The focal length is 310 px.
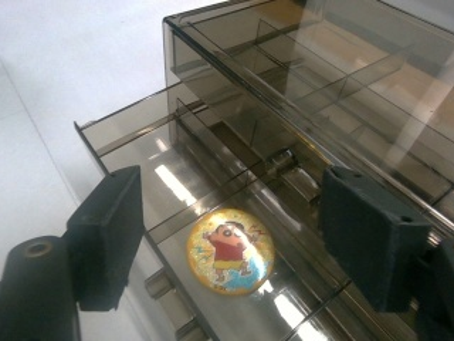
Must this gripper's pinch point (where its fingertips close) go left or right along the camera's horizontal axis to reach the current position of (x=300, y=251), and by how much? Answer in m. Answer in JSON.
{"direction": "right", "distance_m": 0.039}

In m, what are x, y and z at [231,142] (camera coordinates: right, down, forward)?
(0.003, -0.016, 0.180)

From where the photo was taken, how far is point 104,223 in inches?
2.53

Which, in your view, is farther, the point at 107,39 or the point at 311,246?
the point at 107,39

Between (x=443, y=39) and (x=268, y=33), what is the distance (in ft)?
0.319

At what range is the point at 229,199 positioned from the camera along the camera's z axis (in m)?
0.194

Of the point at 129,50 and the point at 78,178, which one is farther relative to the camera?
the point at 129,50

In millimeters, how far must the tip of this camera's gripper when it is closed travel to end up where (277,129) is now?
34

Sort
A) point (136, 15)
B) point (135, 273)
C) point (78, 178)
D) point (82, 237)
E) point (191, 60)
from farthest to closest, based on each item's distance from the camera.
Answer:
point (136, 15)
point (78, 178)
point (135, 273)
point (191, 60)
point (82, 237)

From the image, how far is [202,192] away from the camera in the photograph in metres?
0.210

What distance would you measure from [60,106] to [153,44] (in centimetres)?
12.8

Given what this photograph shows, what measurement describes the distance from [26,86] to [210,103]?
8.58 inches

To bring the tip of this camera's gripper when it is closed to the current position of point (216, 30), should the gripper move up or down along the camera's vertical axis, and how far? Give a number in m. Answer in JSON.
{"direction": "up", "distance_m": 0.085}

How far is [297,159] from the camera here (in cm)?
12.6

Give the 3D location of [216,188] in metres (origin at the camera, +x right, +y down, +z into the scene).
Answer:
(-0.007, 0.012, 0.205)

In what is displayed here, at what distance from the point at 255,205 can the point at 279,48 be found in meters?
0.110

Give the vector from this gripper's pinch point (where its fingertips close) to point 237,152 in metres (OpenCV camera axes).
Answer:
(0.006, -0.017, 0.068)

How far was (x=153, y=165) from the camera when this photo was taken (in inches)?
8.77

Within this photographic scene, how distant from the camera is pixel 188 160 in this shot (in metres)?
0.221

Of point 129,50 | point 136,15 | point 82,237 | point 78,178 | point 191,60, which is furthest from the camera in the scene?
point 136,15

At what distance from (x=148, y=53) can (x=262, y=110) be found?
0.240 meters

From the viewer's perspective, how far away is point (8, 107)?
257 millimetres

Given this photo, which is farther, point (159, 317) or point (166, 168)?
point (166, 168)

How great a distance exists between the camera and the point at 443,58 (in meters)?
0.173

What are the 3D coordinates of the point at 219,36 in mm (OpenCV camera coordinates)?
(-5, -77, 177)

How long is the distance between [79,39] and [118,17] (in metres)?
0.061

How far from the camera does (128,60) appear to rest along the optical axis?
31.4cm
